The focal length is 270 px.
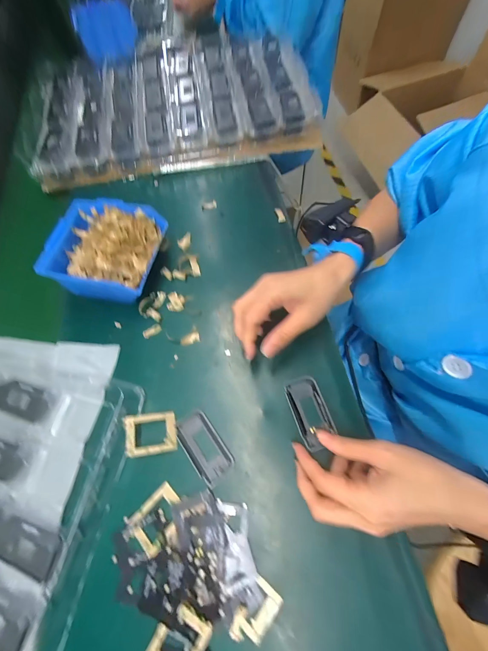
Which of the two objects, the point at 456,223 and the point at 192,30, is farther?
the point at 192,30

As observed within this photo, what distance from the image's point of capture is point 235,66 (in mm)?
534

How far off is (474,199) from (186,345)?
0.315m

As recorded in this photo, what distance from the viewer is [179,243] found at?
1.370ft

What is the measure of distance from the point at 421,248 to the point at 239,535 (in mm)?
324

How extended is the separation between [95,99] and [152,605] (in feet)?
2.488

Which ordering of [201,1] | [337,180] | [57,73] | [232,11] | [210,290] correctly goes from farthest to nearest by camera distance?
[337,180] > [201,1] > [232,11] > [57,73] > [210,290]

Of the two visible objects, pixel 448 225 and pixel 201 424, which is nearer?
pixel 448 225

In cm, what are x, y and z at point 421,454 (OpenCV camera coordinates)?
(14.8, 10.8, 22.7)

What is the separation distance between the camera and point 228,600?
24.7cm

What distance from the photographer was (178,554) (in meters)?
0.262

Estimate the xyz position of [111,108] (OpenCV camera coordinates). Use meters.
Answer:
(-0.246, -0.404, 0.505)

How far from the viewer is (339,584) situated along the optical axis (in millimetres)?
251

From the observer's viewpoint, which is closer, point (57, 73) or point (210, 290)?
point (210, 290)

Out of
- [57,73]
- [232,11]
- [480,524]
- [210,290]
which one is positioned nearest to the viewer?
[480,524]

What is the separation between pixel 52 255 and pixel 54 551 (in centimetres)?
32.8

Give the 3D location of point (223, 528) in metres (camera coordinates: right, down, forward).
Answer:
(-0.020, 0.200, 0.269)

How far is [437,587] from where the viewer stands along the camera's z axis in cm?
47.2

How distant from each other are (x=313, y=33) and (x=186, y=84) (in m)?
0.390

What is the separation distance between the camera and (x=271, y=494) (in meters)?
0.280

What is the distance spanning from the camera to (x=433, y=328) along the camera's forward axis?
23.5 centimetres

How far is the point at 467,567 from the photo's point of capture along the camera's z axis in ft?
0.718

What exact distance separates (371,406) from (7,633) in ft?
1.498
